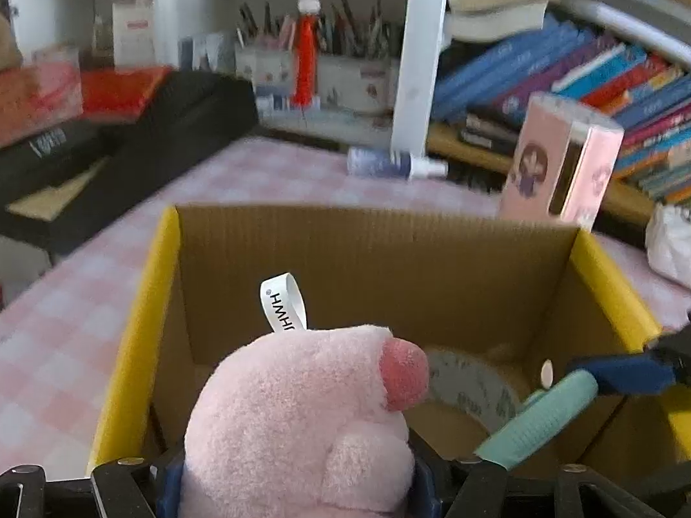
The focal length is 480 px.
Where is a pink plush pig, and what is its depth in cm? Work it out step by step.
Pixel: (301, 432)
Edges: (184, 438), (414, 463)
Apparent size = sqrt((414 - 184)**2 + (463 - 438)**2) = 231 px
Physical size ~ 5.6 cm
Depth = focal length * physical size / apparent size = 480 * 5.6 / 231 = 11.6 cm
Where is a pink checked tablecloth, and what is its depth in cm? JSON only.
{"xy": [31, 329], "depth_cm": 31.8}
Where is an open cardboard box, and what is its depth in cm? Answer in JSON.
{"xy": [366, 258], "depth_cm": 25.3}
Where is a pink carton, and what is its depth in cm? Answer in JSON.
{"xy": [563, 168], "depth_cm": 29.7}
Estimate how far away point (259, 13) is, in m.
0.730
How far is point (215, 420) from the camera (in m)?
0.112
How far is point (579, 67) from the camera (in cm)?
45.2
